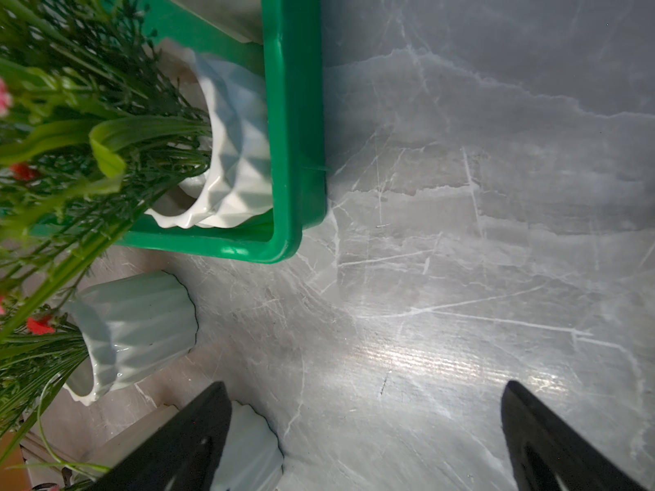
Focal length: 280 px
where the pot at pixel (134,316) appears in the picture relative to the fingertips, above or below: above
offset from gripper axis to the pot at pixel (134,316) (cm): left: 20.0 / down: 7.2
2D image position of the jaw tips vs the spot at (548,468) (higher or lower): higher
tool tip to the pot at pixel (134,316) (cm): 24.4
